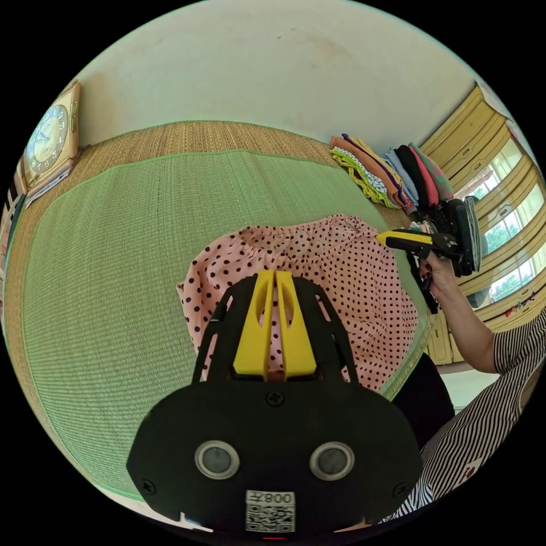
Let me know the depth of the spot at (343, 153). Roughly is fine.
I'd say 0.56 metres.
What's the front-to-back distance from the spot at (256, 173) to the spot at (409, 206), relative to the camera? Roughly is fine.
The spot at (409, 206) sits 0.30 metres further back.
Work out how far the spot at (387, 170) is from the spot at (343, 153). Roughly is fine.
That's roughly 0.21 metres.
